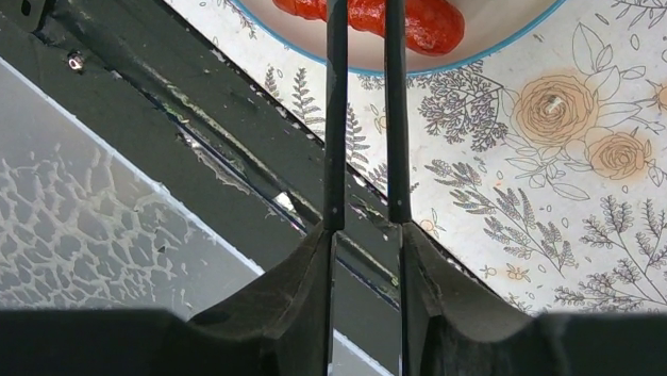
Straight-line range from the fingertips to the glossy red sausage at (435, 22): 0.10 m.
The distance separating the plate at (504, 15) from the fingertips is 0.12 m.
